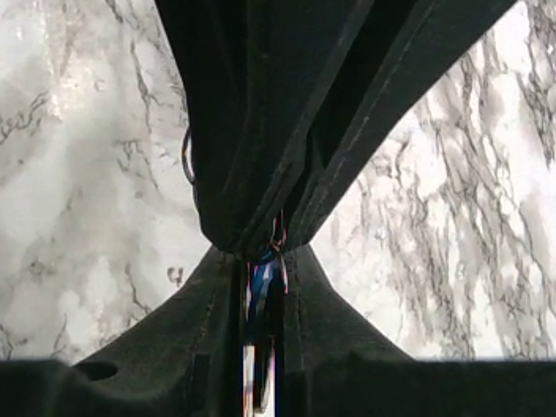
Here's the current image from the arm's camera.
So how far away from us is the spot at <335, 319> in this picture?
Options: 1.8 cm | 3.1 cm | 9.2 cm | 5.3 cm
9.2 cm
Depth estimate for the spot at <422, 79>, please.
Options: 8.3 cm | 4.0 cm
8.3 cm
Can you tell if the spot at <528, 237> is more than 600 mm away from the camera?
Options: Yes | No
No
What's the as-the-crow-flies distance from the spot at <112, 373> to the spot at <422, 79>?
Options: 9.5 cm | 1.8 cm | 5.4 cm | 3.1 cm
5.4 cm
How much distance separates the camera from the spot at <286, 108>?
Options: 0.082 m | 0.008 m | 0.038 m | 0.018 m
0.082 m
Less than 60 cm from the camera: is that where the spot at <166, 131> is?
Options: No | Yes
Yes
